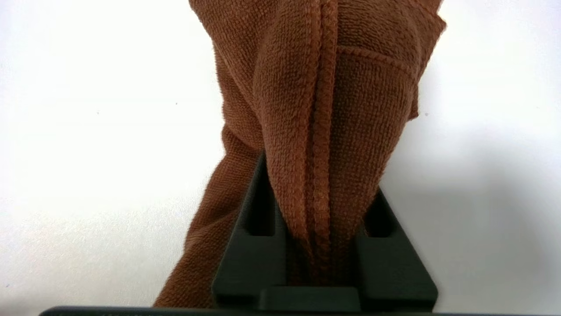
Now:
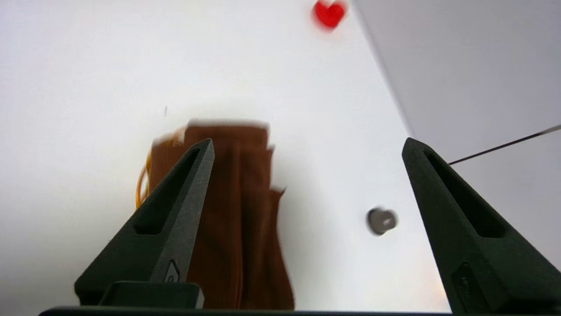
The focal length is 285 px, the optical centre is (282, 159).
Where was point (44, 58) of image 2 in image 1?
out of view
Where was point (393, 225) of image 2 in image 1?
out of view
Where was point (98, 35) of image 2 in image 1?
out of view
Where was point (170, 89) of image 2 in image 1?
out of view
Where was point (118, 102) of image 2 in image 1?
out of view
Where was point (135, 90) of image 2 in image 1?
out of view
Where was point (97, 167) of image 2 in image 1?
out of view
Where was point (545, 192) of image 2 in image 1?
out of view
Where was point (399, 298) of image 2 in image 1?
out of view
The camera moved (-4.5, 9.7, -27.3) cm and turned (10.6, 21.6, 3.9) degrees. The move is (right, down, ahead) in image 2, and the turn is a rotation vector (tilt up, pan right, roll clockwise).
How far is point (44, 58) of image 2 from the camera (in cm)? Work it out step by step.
In image 1: out of view, so can't triangulate
Depth by eye: about 28.9 cm
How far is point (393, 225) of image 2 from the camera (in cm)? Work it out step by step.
In image 1: out of view, so can't triangulate
Depth by eye: about 39.1 cm
